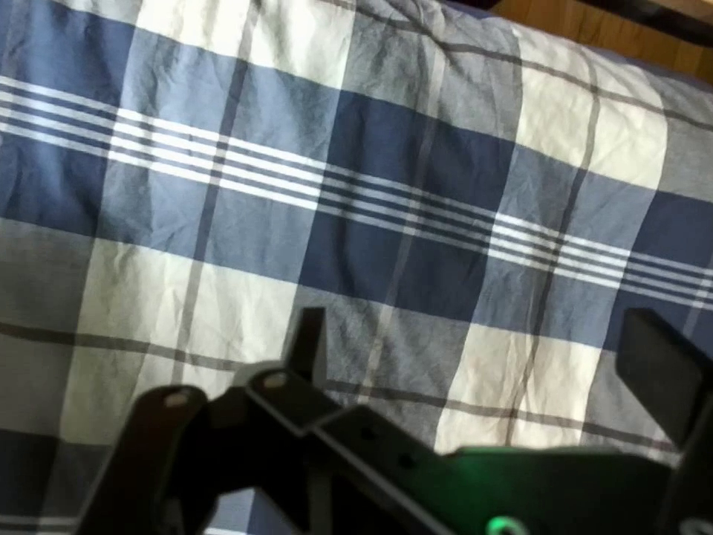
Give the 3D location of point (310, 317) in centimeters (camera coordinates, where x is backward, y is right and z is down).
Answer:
(-14.4, -1.2, 1.3)

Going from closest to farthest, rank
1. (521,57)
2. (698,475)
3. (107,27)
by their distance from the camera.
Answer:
(698,475)
(107,27)
(521,57)

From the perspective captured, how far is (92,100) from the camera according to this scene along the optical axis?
1.349 feet

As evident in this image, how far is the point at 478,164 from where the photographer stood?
0.470m

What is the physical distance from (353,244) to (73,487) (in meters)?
0.299

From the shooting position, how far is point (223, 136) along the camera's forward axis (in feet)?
1.409

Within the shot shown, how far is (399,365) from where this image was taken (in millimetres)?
475

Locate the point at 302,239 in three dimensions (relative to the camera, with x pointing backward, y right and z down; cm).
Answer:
(-44.7, -4.4, -2.3)

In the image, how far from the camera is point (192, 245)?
43.6 centimetres

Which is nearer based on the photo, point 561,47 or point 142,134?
point 142,134

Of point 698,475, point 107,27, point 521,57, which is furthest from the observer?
point 521,57

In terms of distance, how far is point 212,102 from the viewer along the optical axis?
42.6 centimetres

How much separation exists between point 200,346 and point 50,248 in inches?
5.33

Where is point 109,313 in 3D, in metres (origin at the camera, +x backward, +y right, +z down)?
(-0.433, -0.195, 0.037)

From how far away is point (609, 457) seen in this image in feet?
0.307

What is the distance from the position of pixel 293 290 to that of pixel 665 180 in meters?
0.363

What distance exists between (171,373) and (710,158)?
1.744 feet

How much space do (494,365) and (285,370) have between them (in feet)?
1.339

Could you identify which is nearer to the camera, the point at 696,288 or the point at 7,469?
the point at 7,469

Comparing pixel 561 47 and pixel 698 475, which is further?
pixel 561 47

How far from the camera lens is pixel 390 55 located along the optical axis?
17.74 inches

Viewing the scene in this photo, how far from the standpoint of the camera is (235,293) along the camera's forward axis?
1.458 ft

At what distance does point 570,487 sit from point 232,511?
0.439 m
